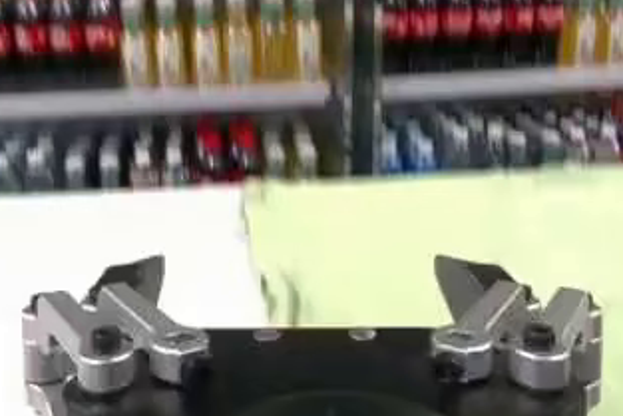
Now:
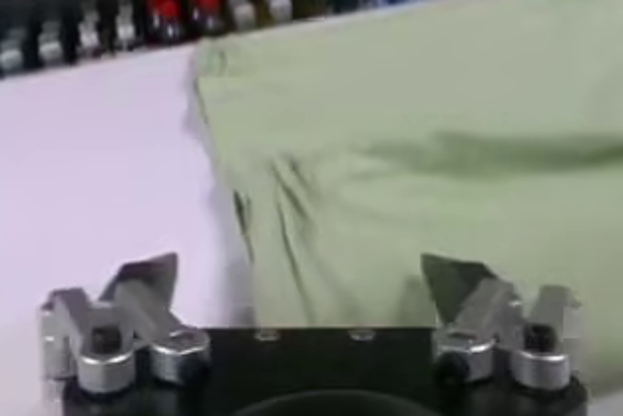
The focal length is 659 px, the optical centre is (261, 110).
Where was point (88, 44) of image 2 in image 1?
[141, 162]
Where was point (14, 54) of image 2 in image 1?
[78, 161]
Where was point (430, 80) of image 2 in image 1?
[385, 233]
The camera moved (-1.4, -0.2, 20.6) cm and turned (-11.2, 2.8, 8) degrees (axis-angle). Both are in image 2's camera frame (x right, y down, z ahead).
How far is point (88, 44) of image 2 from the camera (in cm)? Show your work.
Same point in image 1: (141, 162)
Lens distortion: small
Without the rotation = (141, 162) rotated by (11.2, -2.8, -8) degrees = (107, 52)
Parallax in x = 107 - 88 = 19 px
Pixels from centre = 107 - 261 = -154 px
Depth = (focal length · move right - pixels from centre · move ahead) / parallax = (659 · (-1.4) - (-154) · 20.6) / 19 = (-922.6 - (-3172.4)) / 19 = 2249.8 / 19 = 118.4 cm
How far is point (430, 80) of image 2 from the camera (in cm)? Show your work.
Same point in image 1: (385, 233)
Lens distortion: small
Without the rotation = (385, 233) rotated by (11.2, -2.8, -8) degrees = (357, 87)
Parallax in x = 357 - 430 = -73 px
Pixels from centre = 357 - 261 = 96 px
Depth = (focal length · move right - pixels from centre · move ahead) / parallax = (659 · (-1.4) - 96 · 20.6) / (-73) = (-922.6 - 1977.6) / (-73) = -2900.2 / (-73) = 39.7 cm
